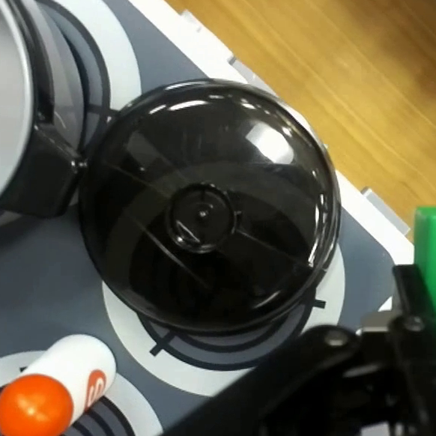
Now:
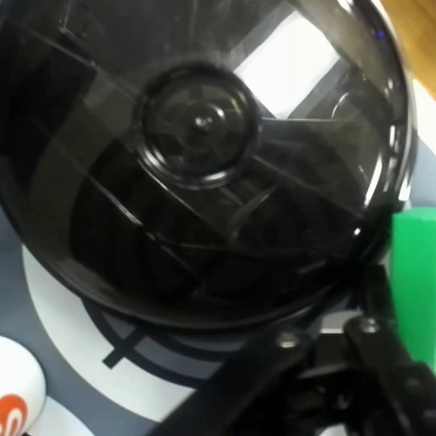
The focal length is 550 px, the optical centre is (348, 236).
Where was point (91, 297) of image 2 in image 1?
[142, 312]
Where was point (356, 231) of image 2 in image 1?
[303, 270]
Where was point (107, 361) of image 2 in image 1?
[152, 351]
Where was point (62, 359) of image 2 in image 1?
[125, 351]
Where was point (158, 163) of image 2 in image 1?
[179, 237]
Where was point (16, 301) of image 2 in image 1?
[97, 315]
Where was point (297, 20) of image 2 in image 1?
[261, 146]
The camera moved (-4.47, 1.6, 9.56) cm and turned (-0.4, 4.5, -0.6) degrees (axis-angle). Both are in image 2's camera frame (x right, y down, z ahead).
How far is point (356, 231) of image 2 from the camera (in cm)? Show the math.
In image 1: (303, 270)
Lens distortion: small
Corrected for the turn = (303, 270) rotated by (0.4, -4.5, 0.6) degrees = (259, 266)
Disparity in x = 259 - 356 = -97 px
Pixels from centre = 259 - 348 = -89 px
Depth = (focal length × move right - pixels from centre × move ahead) / disparity = (550 × (-4.47) - (-89) × 9.56) / (-97) = (-2458.5 - (-850.84)) / (-97) = -1607.66 / (-97) = 16.6 cm
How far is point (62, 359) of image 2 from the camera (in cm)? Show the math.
In image 1: (125, 351)
Lens distortion: small
Corrected for the turn = (125, 351) rotated by (0.4, -4.5, 0.6) degrees = (72, 348)
Disparity in y = 348 - 359 = -11 px
Pixels from centre = 348 - 236 = 112 px
Depth = (focal length × move down - pixels from centre × move ahead) / disparity = (550 × 1.6 - 112 × 9.56) / (-11) = (880 - 1070.72) / (-11) = -190.72 / (-11) = 17.3 cm
